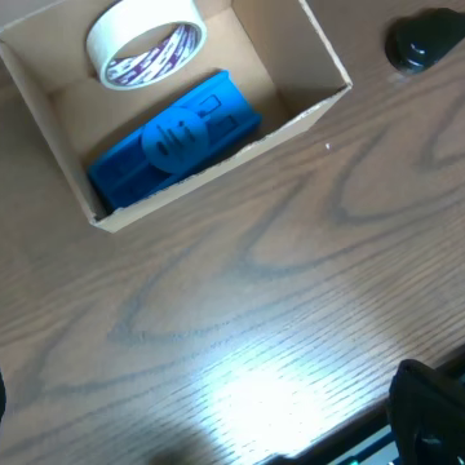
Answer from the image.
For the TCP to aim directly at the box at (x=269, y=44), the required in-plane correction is 6.4 cm to the right and 6.0 cm up.
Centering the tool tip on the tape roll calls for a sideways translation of 5.3 cm to the left.
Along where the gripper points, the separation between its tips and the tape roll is 28.6 cm.
